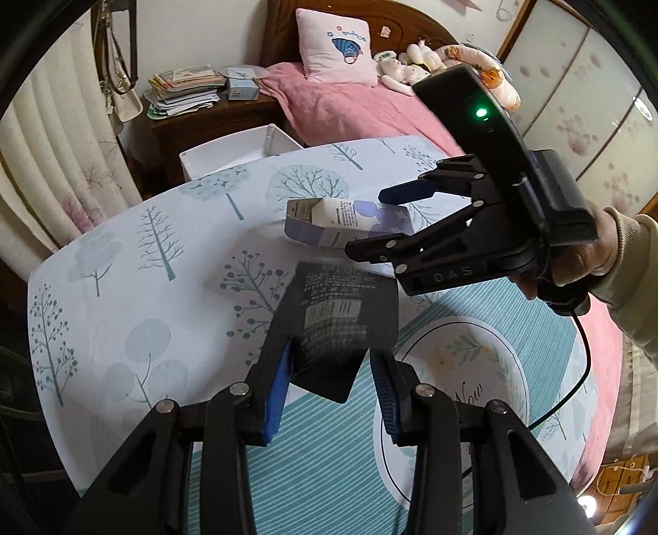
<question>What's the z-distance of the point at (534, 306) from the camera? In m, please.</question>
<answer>roughly 0.26 m</answer>
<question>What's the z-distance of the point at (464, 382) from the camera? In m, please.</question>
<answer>roughly 0.19 m</answer>
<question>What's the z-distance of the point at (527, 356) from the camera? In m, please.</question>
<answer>roughly 0.22 m</answer>
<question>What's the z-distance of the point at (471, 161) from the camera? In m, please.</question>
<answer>roughly 0.18 m</answer>
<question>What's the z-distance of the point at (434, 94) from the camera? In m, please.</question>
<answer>roughly 0.08 m</answer>
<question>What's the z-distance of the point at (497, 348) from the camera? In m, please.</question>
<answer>roughly 0.22 m</answer>
